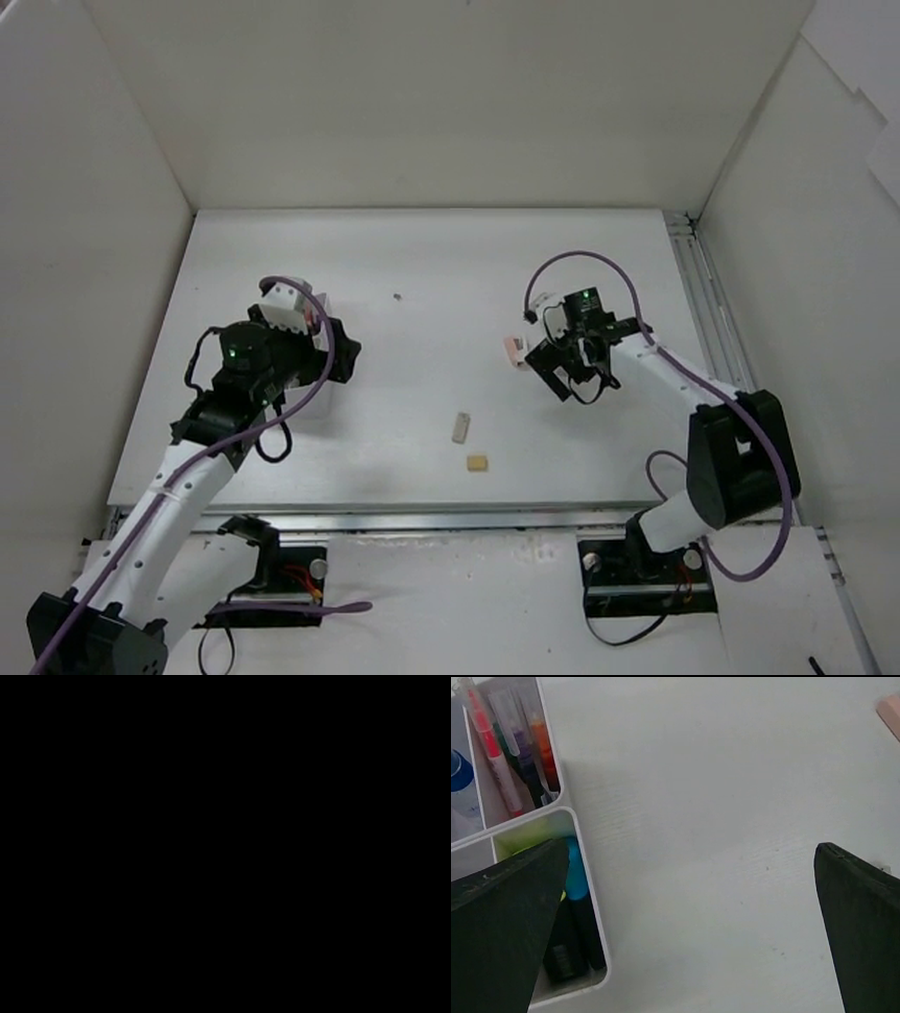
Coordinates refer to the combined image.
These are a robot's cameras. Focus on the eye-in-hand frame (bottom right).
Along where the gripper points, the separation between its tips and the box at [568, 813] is 5.1 centimetres.
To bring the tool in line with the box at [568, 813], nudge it left.
